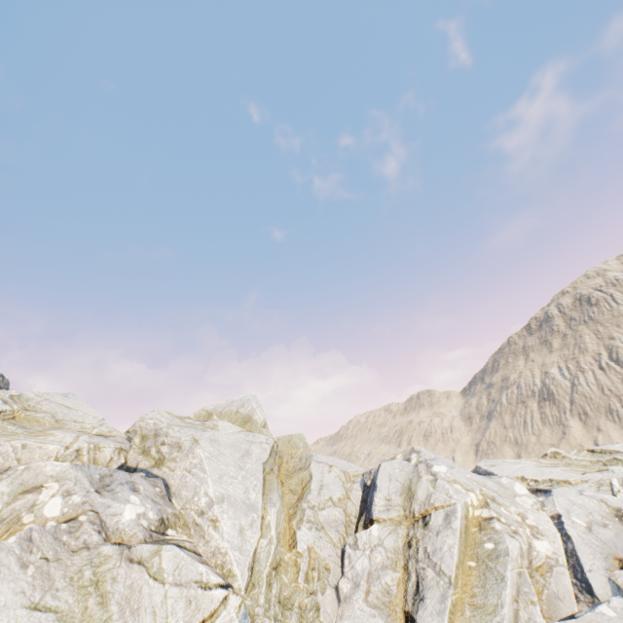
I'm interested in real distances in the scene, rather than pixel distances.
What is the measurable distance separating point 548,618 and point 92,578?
1354 cm

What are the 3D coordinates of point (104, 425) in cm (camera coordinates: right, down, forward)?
(-1054, 583, 1588)

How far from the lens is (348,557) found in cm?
1184

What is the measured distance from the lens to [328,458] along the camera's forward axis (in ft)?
56.9

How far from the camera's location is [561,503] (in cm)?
1309

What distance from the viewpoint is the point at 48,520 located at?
9.59 m

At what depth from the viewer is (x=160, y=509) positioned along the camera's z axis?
11.2 metres

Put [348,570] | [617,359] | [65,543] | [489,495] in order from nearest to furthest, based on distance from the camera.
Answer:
[65,543] < [348,570] < [489,495] < [617,359]

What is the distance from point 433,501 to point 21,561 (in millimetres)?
13256

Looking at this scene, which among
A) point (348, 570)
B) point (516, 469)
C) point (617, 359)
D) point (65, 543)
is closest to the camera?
point (65, 543)

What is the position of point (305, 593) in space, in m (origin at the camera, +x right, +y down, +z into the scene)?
(-0.21, 9.55, 10.55)

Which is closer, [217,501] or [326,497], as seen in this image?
[217,501]

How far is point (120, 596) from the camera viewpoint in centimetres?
857

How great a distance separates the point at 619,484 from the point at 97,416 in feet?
87.8

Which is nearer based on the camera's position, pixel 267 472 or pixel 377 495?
pixel 377 495

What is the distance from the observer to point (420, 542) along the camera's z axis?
11305 mm

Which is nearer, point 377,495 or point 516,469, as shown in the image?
point 377,495

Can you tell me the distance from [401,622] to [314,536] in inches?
158

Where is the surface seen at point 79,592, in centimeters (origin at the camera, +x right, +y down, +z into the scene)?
(-627, 758, 841)

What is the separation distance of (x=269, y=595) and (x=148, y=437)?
868cm

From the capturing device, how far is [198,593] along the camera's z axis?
9.14 m

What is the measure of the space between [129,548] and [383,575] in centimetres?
838

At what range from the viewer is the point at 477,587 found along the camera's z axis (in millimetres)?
9602
